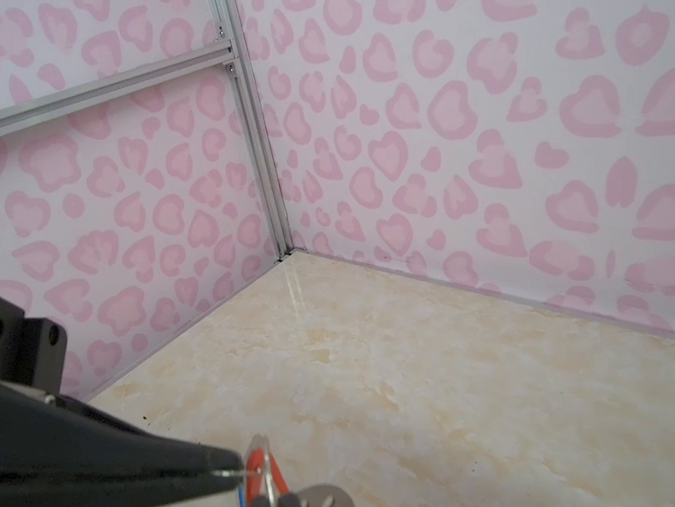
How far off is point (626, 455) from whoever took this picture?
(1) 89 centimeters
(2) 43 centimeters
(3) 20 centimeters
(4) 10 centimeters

(2) 43 centimeters

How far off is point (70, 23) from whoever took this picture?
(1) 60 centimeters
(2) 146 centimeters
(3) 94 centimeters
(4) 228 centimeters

(1) 60 centimeters

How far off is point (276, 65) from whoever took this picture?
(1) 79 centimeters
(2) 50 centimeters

(1) 79 centimeters

